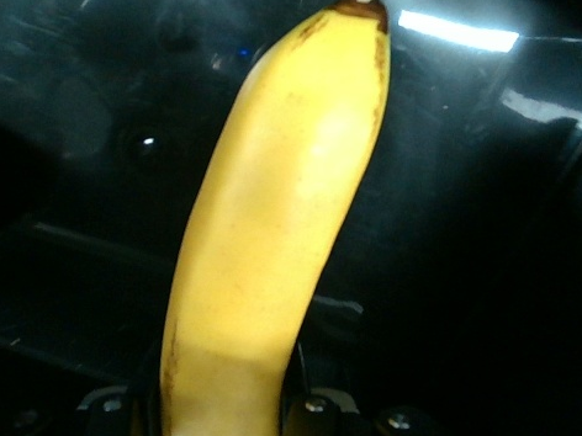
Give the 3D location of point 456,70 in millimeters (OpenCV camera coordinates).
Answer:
(57, -51, 168)

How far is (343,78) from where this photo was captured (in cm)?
9.8

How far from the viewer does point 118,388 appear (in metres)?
0.126

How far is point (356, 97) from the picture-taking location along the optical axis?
100 millimetres

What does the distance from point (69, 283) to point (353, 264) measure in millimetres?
116

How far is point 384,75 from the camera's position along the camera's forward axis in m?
0.103

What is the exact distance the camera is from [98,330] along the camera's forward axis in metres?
0.199

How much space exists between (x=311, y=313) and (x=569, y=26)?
5.48 inches

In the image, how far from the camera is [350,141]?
102mm

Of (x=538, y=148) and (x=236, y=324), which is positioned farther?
(x=538, y=148)

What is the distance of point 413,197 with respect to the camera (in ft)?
0.600

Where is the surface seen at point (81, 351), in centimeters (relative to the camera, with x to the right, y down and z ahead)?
(-9.1, 5.8, 20.3)

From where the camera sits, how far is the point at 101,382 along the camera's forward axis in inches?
8.23

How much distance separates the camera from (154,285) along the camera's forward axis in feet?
0.634

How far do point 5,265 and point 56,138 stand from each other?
5.9 cm

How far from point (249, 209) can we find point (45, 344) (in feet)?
0.483

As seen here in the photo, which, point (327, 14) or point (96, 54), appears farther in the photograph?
point (96, 54)

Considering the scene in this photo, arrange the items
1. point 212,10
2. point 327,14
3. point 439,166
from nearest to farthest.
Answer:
point 327,14 → point 212,10 → point 439,166

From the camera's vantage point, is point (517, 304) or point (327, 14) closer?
point (327, 14)

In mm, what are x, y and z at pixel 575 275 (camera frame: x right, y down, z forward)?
(103, 21, 181)

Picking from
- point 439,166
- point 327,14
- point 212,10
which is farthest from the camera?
point 439,166

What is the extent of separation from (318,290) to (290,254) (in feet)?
0.266
